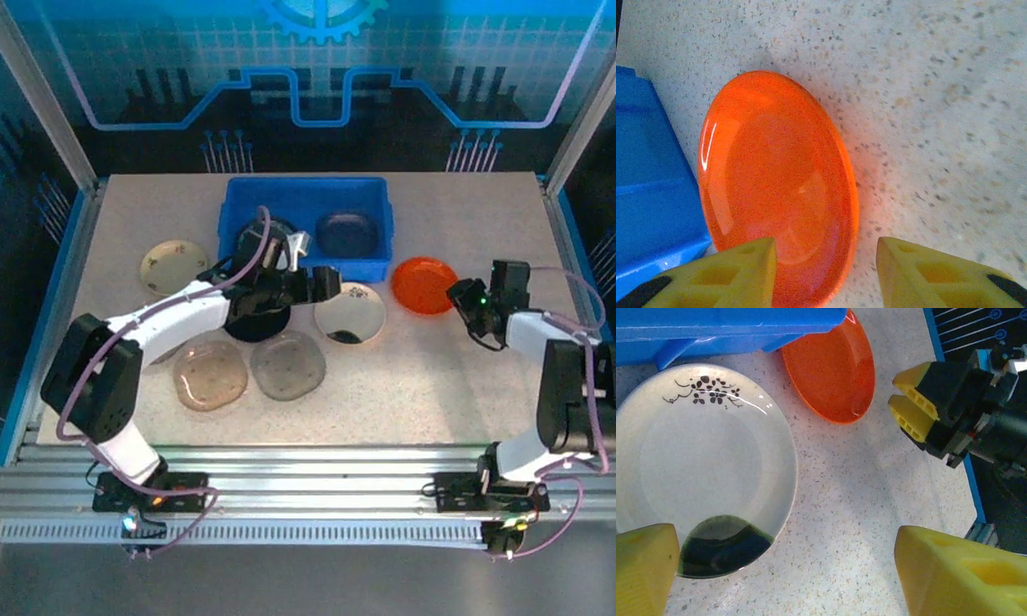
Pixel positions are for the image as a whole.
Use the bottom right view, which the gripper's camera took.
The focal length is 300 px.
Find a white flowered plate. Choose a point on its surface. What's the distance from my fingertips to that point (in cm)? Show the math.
Where the fingertips would meet: pixel (785, 541), depth ≈ 9.3 cm
White flowered plate: pixel (697, 466), depth ≈ 22.3 cm
Ahead = object depth − fingertip depth = 22.3 − 9.3 = 13.0 cm
Right of the fingertips ≈ -6.4 cm
Down from the fingertips ≈ -0.8 cm
Distance = √(ahead² + right² + down²) = √(13.0² + (-6.4)² + (-0.8)²) = 14.5 cm
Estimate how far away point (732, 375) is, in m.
0.235
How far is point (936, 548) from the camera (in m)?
0.072
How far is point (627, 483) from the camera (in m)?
0.190
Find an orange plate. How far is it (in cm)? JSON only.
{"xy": [831, 371], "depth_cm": 33.7}
